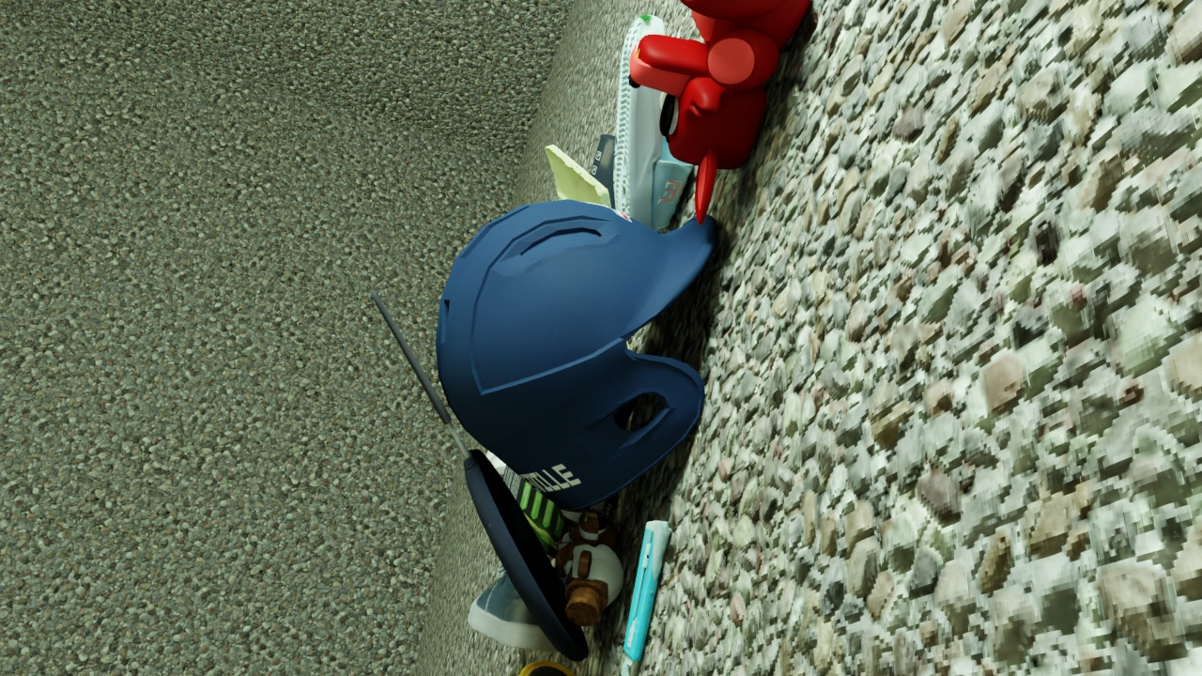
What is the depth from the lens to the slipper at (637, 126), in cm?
83.5
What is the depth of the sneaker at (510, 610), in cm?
93.6
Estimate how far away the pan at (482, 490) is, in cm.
71.9
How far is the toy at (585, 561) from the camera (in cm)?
73.8
